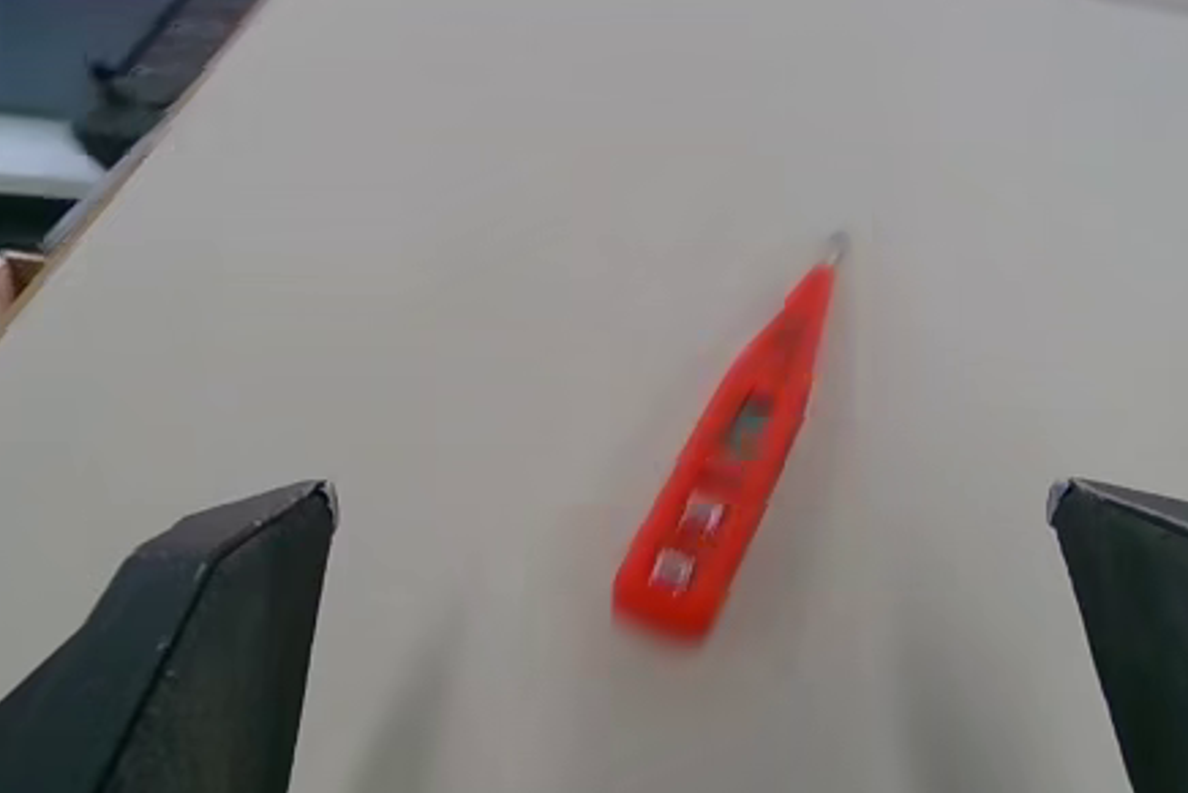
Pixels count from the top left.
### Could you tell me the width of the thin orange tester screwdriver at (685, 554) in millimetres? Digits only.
16

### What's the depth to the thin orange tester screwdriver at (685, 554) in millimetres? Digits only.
170

